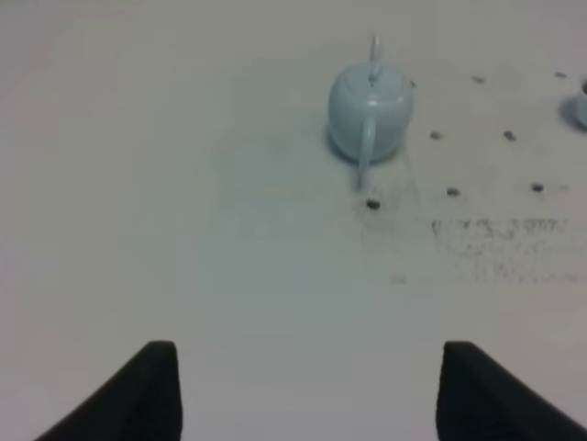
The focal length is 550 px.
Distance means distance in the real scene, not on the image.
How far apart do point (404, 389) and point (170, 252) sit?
19.9 cm

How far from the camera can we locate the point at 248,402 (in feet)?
1.175

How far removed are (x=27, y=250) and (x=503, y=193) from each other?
383 millimetres

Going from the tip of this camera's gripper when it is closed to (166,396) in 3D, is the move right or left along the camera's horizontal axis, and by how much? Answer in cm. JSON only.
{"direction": "left", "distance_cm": 2.9}

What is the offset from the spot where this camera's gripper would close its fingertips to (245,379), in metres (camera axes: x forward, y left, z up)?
(0.243, 0.039, -0.072)

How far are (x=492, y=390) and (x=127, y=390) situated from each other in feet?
0.209

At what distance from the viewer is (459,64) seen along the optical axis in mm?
571

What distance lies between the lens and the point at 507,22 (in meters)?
0.617

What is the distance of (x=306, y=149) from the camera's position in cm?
49.7

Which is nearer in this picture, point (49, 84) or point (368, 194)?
point (368, 194)

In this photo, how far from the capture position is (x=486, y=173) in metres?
0.481

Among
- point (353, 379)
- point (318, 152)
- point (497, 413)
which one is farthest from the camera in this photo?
point (318, 152)

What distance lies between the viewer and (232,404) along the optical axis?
1.172 feet

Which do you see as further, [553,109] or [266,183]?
[553,109]

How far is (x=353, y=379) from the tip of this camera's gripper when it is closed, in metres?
0.256

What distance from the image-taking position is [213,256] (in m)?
0.426

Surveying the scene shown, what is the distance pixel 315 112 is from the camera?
526 millimetres

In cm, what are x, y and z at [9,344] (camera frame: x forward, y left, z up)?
(38.3, 19.7, -8.2)

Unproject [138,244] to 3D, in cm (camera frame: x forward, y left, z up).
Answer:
(43.2, 12.4, -1.5)

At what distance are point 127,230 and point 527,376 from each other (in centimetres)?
31.0

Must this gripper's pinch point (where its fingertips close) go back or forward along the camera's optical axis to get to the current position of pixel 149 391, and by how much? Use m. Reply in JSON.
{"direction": "back", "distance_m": 0.024}

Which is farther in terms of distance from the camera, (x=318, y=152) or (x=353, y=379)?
(x=318, y=152)

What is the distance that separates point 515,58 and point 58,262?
477mm

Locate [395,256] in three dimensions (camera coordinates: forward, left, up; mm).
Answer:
(428, -75, -25)

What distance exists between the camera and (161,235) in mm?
437

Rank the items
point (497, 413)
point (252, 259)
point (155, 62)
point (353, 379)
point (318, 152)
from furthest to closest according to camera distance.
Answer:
point (155, 62)
point (318, 152)
point (252, 259)
point (353, 379)
point (497, 413)

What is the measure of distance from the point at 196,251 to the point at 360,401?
0.166 meters
